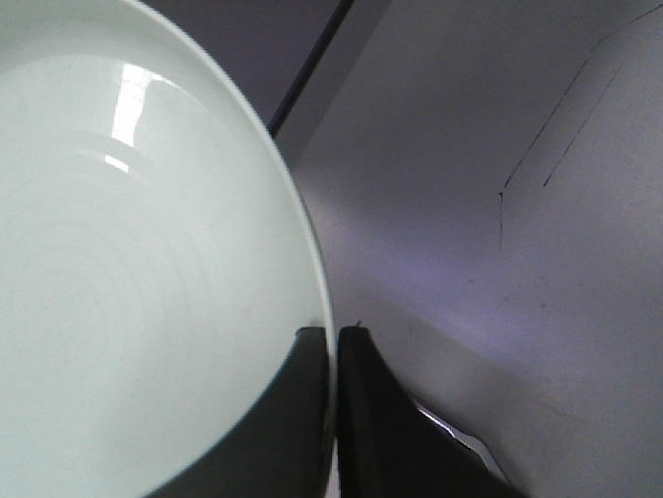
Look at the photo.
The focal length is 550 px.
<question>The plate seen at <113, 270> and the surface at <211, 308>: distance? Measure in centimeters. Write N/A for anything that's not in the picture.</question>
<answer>roughly 3.0 cm</answer>
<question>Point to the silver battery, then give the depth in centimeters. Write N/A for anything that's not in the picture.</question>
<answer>N/A</answer>
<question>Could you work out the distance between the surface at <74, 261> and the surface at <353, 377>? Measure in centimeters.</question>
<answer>roughly 9.6 cm</answer>
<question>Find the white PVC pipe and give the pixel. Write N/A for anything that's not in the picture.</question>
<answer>N/A</answer>
